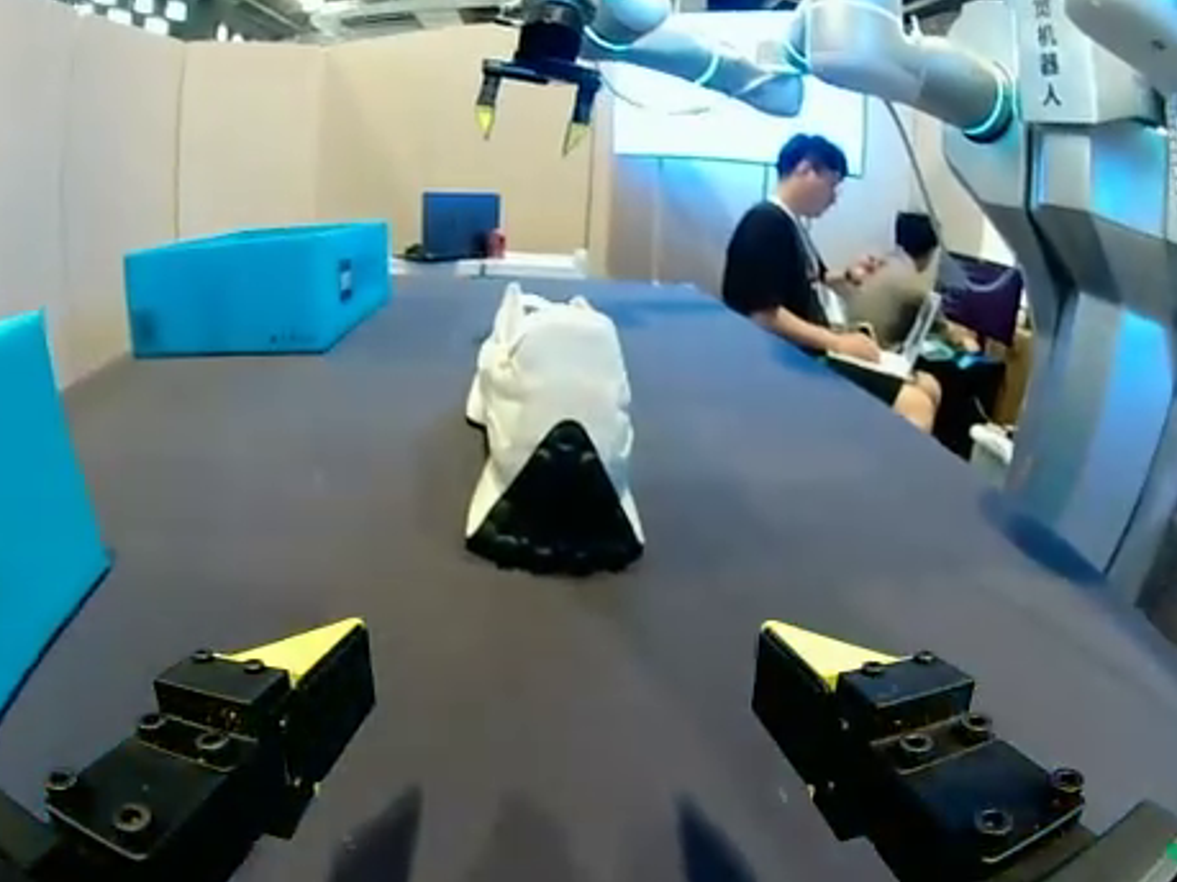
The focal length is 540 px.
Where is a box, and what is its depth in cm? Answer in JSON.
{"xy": [255, 291], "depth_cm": 54.7}
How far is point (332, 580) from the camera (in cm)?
23.8
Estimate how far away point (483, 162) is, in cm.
235.0
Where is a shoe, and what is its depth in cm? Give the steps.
Location: (552, 508)
Opposite edges: (555, 303), (555, 573)
Size in pixels = 573 − 303 = 270 px
Actual size ≈ 12.8 cm
Distance = focal length × actual size ÷ size in pixels = 540 × 12.8 ÷ 270 = 25.6 cm
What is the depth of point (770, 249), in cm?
145.1
